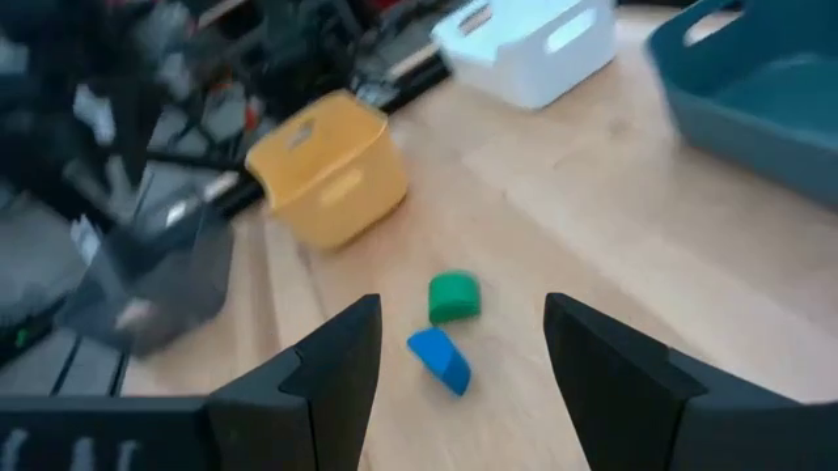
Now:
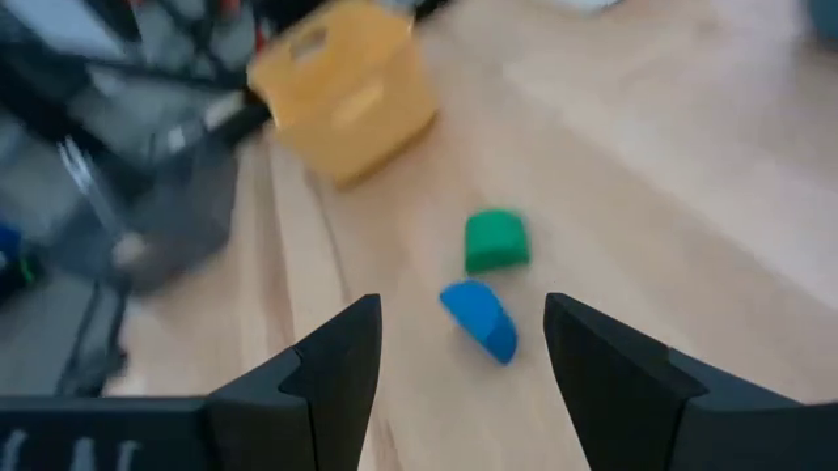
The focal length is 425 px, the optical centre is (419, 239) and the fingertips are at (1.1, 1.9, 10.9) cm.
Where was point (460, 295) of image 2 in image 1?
[424, 339]
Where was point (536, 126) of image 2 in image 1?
[487, 203]
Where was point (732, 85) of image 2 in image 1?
[633, 174]
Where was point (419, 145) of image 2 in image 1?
[391, 219]
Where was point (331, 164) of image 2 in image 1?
[319, 236]
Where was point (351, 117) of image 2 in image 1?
[336, 196]
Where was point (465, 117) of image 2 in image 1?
[429, 194]
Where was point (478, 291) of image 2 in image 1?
[438, 335]
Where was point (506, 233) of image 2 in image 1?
[461, 290]
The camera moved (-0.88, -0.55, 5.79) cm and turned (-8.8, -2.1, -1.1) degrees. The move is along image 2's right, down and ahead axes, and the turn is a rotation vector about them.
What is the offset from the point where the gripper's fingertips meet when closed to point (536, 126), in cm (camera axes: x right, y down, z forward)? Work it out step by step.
Same point in image 1: (487, 203)
Lens distortion: small
Without the rotation = (487, 203) rotated by (8.8, 2.1, 1.1) degrees = (506, 137)
Disparity in x = 506 − 536 = -30 px
Pixels from centre = 506 − 419 = 87 px
Depth = (focal length × move right − pixels from centre × move ahead) / disparity = (425 × (-0.88) − 87 × 5.79) / (-30) = (-374 − 503.73) / (-30) = -877.73 / (-30) = 29.3 cm
Right of the camera = (x − centre x) × depth / focal length = (536 − 419) × 29.3 / 425 = 8.1 cm
Down from the camera = (y − centre y) × depth / focal length = (126 − 239) × 29.3 / 425 = -7.8 cm
From the fingertips = (right, down, depth) − fingertips = (8.1, -7.8, 29.3) − (1.1, 1.9, 10.9) = (7.0, -9.7, 18.4) cm
Between the fingers? no
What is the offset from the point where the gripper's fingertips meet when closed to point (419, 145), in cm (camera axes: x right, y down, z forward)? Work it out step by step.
Same point in image 1: (391, 219)
Lens distortion: small, but the parallax is too slight for a reliable depth
Depth by eye ≈ 35.4 cm
Right of the camera = (x − centre x) × depth / focal length = (419 − 419) × 35.4 / 425 = 0.0 cm
Down from the camera = (y − centre y) × depth / focal length = (145 − 239) × 35.4 / 425 = -7.8 cm
From the fingertips = (right, down, depth) − fingertips = (0.0, -7.8, 35.4) − (1.1, 1.9, 10.9) = (-1.1, -9.7, 24.5) cm
Between the fingers? no
